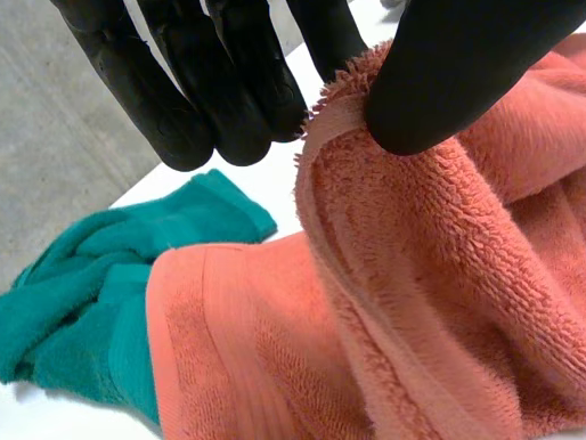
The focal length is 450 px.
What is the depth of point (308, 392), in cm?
21.0
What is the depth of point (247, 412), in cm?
21.3
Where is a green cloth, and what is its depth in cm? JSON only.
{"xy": [97, 296], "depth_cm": 37.3}
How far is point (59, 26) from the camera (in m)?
0.583
